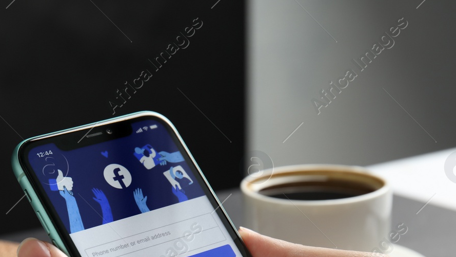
What's the 3D distance the white coffee cup located at (x=324, y=214) to point (x=268, y=224), in m?
Around 0.031 m, point to point.
Please report the distance between the lens and the white coffee cup. In m, please.
0.497 m.
Which one is more in the foreground, point (x=268, y=224) or point (x=79, y=152)?
Point (x=79, y=152), it seems.
So which is further, point (x=269, y=211) or point (x=102, y=138)?
That's point (x=269, y=211).
